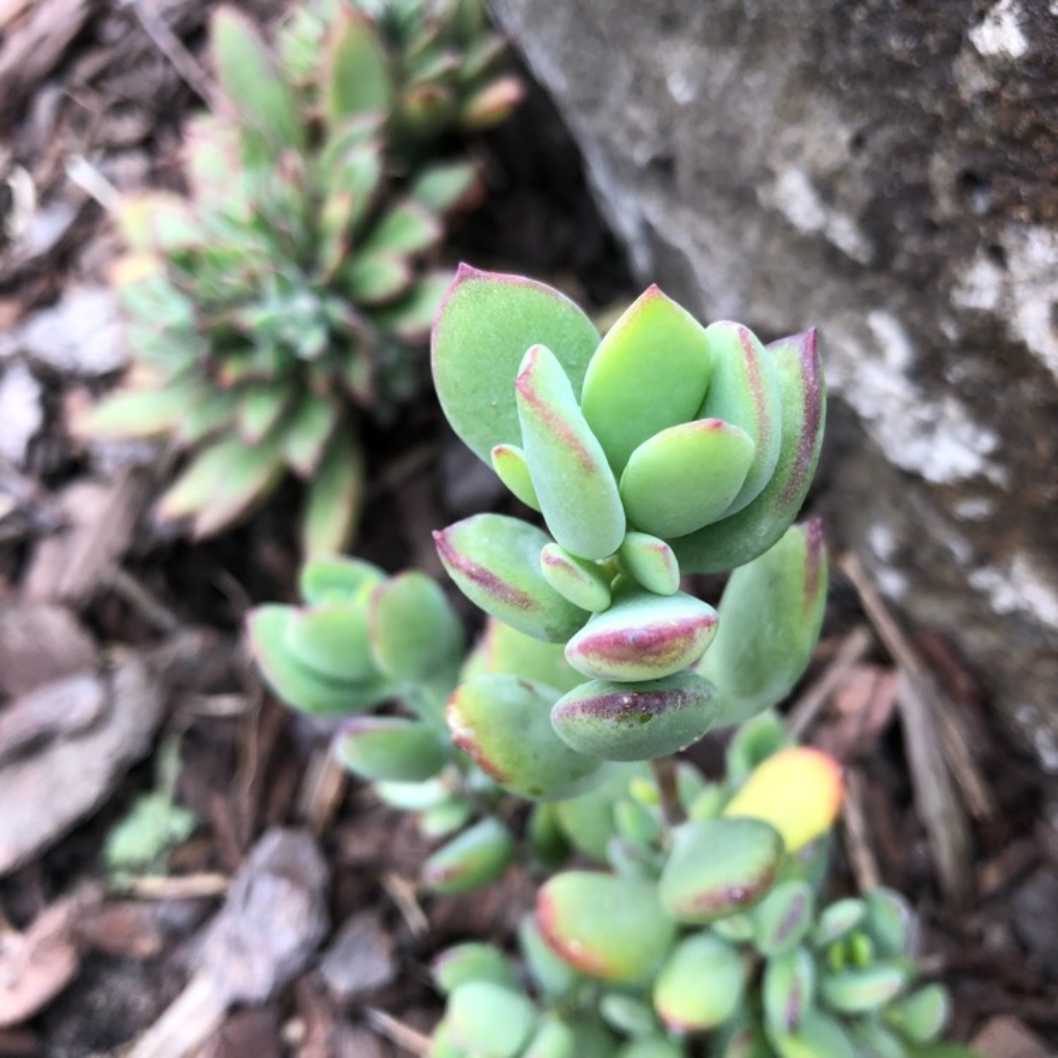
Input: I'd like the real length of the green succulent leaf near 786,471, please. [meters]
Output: Estimated 0.037 meters.
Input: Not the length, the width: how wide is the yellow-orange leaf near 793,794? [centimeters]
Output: Maybe 1.8 centimeters.
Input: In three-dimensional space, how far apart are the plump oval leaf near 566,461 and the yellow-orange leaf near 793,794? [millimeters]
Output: I get 105 millimeters.
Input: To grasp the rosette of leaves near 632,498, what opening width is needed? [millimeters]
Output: It's about 69 millimeters across.
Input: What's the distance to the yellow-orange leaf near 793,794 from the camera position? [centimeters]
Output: Looks like 27.9 centimeters.
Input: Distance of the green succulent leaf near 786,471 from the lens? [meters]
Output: I'd estimate 0.220 meters.
